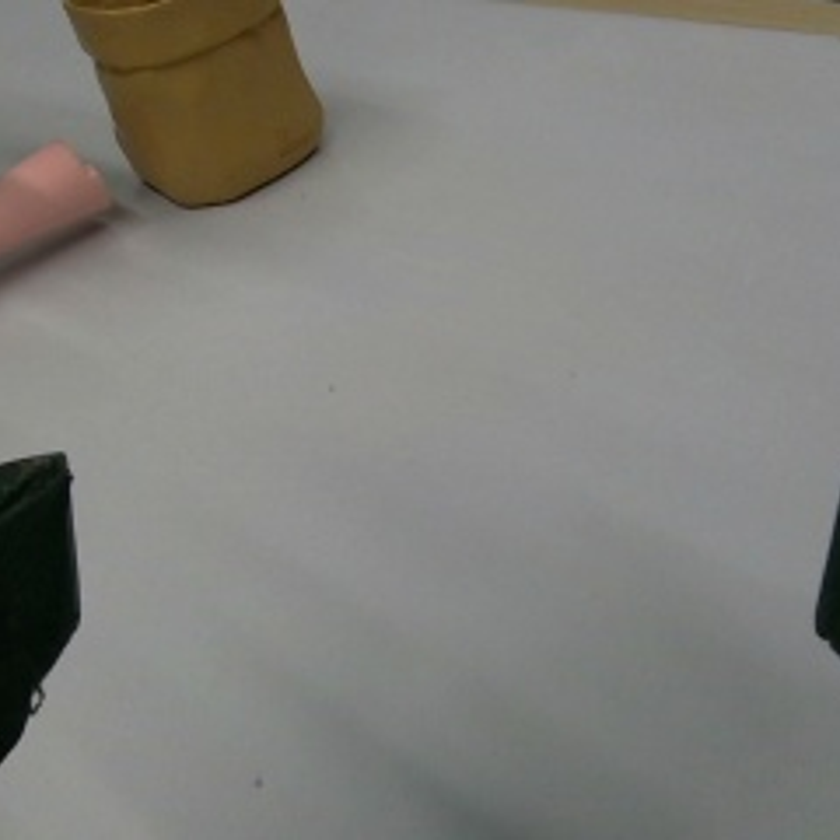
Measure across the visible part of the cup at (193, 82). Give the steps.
True span ≈ 7.5 cm
Edges: (112, 116), (293, 42)
Span in the image = √((293 − 112)² + (116 − 42)²) = 196 px
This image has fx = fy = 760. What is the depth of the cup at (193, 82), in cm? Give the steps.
Distance from the camera = focal length × true span ÷ span in the image = 760 × 7.5 ÷ 196 = 29.1 cm
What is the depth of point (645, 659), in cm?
15.7
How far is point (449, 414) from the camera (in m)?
0.212
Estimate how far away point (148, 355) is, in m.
0.252
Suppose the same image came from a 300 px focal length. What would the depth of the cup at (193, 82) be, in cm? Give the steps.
Distance from the camera = focal length × true span ÷ span in the image = 300 × 7.5 ÷ 196 = 11.5 cm
